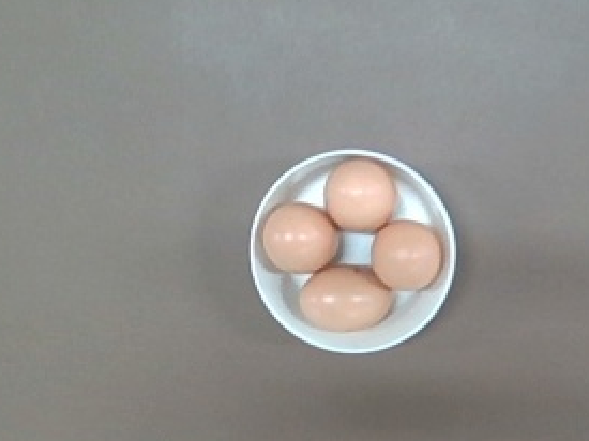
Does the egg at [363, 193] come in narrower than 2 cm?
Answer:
nope
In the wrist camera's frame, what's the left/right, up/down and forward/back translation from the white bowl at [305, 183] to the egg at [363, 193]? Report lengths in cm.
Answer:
right 3.6; down 1.2; back 3.3
